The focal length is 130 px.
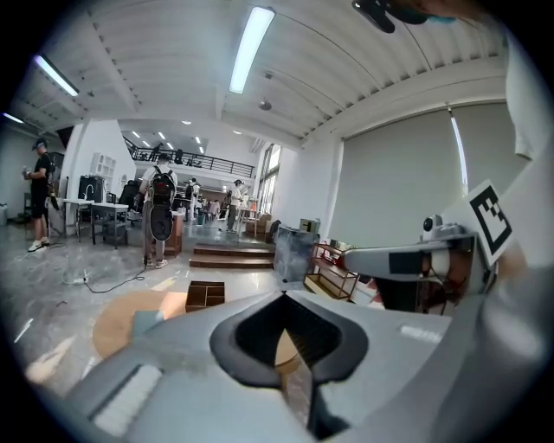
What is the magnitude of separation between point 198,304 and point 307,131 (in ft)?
10.30

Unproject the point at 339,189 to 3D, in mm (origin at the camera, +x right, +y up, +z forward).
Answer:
(961, 583, 1969)

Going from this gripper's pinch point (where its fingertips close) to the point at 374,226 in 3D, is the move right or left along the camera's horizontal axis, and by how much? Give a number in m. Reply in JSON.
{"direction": "right", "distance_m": 1.172}

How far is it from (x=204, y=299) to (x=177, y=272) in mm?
1398

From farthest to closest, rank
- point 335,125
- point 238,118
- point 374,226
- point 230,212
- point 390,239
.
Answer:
point 230,212 > point 238,118 > point 335,125 > point 374,226 > point 390,239

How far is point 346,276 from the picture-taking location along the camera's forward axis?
1235mm

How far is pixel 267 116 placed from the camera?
2053 mm

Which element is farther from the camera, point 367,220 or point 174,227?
point 174,227

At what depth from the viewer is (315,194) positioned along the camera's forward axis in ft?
7.42

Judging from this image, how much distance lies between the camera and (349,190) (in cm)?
180.7

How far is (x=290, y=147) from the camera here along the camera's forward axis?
2675 mm

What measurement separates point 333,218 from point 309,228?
1.419 feet

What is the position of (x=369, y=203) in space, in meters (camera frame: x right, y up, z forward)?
(1.170, 0.279, 1.518)

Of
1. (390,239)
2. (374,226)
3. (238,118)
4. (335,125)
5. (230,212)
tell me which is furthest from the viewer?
(230,212)

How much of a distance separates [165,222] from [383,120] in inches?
124.53

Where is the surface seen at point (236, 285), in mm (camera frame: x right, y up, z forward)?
(-561, -787, 1539)

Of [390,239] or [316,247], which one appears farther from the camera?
[316,247]

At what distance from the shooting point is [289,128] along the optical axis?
235.5 cm

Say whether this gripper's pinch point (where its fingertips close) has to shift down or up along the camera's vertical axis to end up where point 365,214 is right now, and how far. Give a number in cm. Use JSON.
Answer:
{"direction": "up", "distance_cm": 19.6}

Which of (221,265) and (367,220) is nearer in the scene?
(367,220)

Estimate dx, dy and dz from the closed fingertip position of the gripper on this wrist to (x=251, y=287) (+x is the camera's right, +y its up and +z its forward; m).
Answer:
(-0.382, -0.759, 1.455)

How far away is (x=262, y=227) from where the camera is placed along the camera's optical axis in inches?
151.26

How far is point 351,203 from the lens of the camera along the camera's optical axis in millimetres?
1769

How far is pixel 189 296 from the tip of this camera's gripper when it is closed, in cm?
68.2

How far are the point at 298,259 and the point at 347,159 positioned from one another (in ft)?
5.80

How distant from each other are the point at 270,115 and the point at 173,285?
10.064 ft

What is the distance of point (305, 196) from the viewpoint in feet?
8.32
